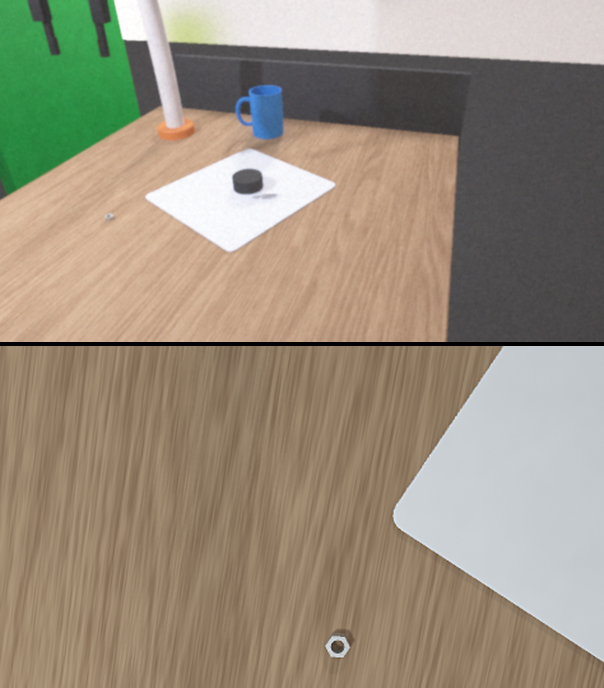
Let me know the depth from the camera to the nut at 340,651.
Roughly 427 millimetres.
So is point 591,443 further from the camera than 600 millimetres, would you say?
No
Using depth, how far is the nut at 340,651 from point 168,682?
109 millimetres
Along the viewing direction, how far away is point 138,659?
435 millimetres from the camera.
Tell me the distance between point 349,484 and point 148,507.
The distance is about 122 millimetres.
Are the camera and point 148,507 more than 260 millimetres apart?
Yes
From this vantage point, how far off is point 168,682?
437 millimetres from the camera.
